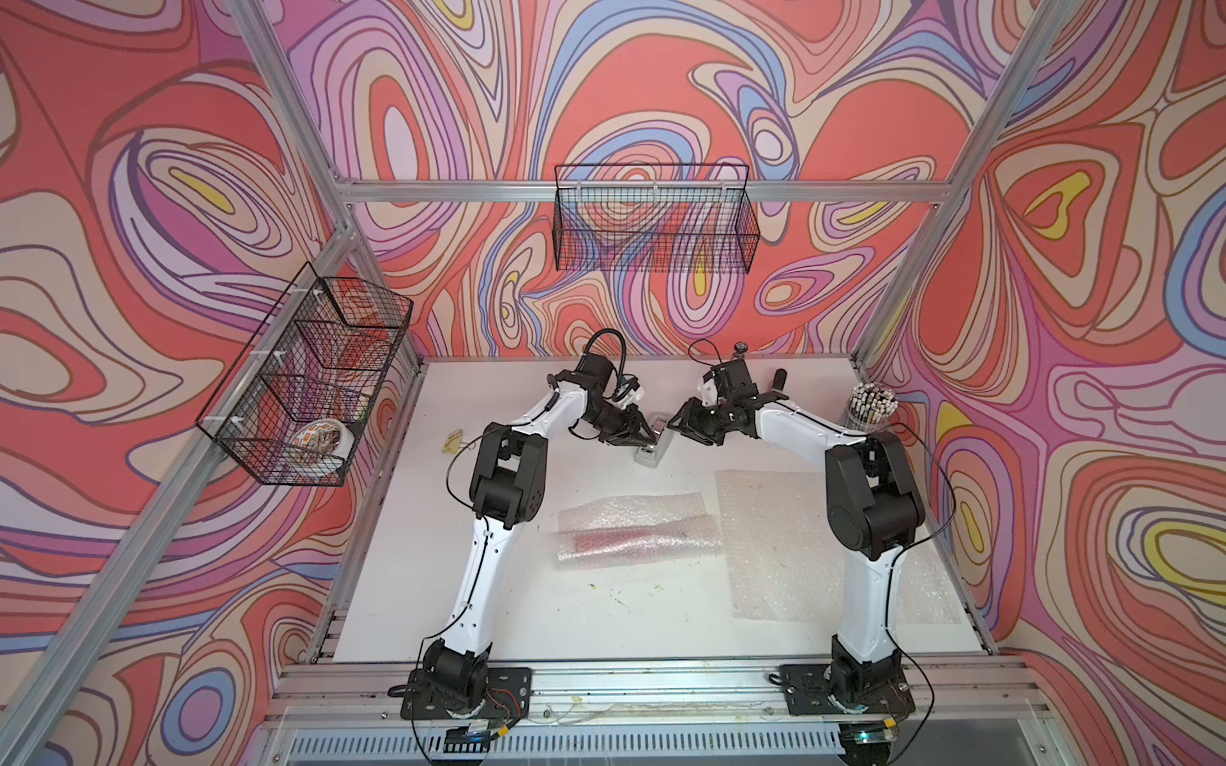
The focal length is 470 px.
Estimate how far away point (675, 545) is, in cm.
85.1
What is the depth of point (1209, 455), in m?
0.524
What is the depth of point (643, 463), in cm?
101.2
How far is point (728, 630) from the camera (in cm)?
82.2
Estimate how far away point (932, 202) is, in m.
0.921
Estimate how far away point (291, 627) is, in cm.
79.9
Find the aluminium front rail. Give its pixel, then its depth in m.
(728, 716), 0.734 m
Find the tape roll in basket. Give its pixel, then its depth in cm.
(331, 436), 73.0 cm
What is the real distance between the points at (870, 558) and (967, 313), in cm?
59.7
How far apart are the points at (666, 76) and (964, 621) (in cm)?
107.6
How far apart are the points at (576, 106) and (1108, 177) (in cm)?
79.2
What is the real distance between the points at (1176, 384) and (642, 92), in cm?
84.7
